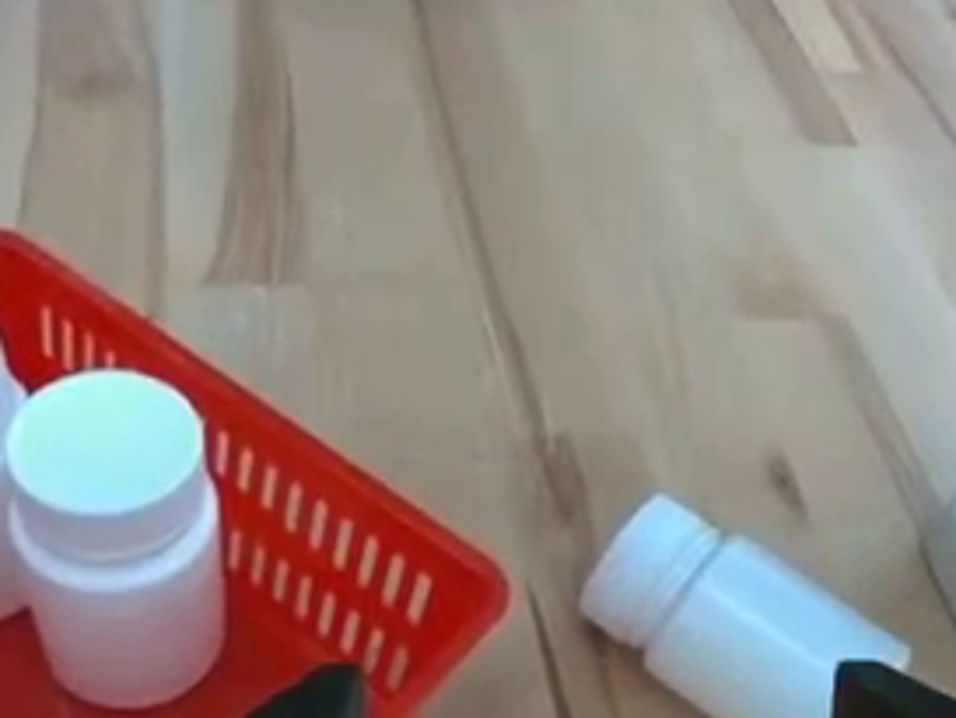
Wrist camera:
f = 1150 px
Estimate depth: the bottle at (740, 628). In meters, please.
0.26
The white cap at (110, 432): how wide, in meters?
0.03
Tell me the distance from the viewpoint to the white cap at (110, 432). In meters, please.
0.21
